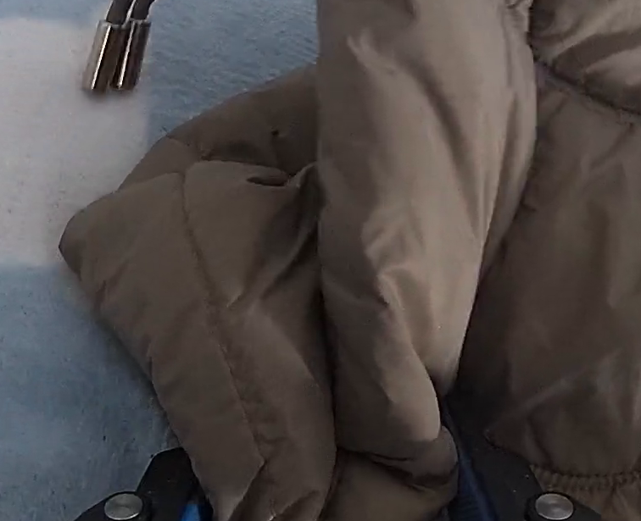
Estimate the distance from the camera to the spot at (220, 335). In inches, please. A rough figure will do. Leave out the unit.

3

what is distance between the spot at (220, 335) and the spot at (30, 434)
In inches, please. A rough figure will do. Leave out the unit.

2

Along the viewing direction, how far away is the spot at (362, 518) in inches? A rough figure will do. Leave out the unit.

3

